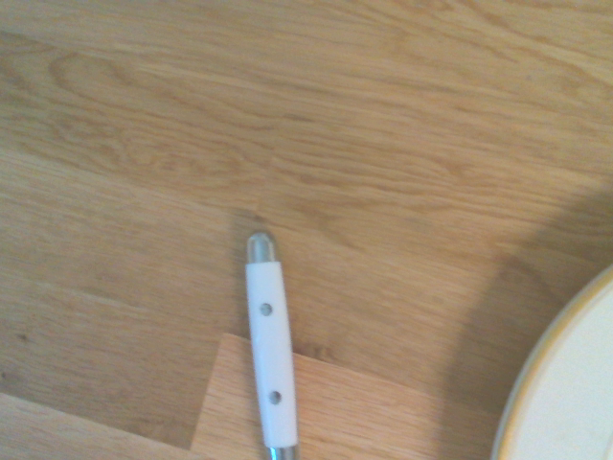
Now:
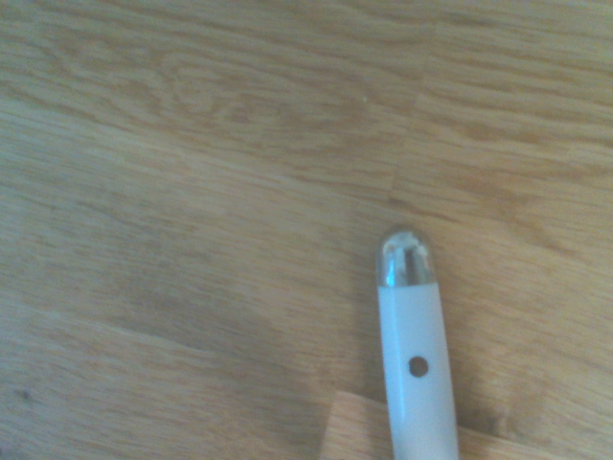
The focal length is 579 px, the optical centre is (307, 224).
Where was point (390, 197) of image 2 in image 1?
[256, 215]
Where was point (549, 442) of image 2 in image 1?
[348, 361]
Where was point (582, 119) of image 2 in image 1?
[364, 173]
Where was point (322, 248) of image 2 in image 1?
[215, 245]
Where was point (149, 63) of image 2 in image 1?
[114, 134]
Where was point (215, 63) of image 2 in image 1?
[154, 136]
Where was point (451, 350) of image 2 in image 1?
[291, 306]
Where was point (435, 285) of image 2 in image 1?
[278, 262]
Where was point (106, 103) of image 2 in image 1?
[86, 157]
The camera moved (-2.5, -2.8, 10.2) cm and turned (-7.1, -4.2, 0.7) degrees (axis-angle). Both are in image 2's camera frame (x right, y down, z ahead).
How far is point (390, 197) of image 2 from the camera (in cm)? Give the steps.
Match in image 1: (256, 215)
Lens distortion: small
With the camera's turn undone = (256, 215) rotated by (7.1, 4.2, -0.7) degrees = (298, 143)
Disparity in x = 298 - 390 = -92 px
Pixels from centre = 298 - 307 = -9 px
Depth = (focal length · move right - pixels from centre · move ahead) / disparity = (579 · (-2.5) - (-9) · 10.2) / (-92) = (-1447.5 - (-91.8)) / (-92) = -1355.7 / (-92) = 14.7 cm
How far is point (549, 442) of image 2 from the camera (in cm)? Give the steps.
Match in image 1: (348, 361)
Lens distortion: small
With the camera's turn undone = (348, 361) rotated by (7.1, 4.2, -0.7) degrees = (391, 287)
Disparity in x = 391 - 549 = -158 px
Pixels from centre = 391 - 307 = 84 px
Depth = (focal length · move right - pixels from centre · move ahead) / disparity = (579 · (-2.5) - 84 · 10.2) / (-158) = (-1447.5 - 856.8) / (-158) = -2304.3 / (-158) = 14.6 cm
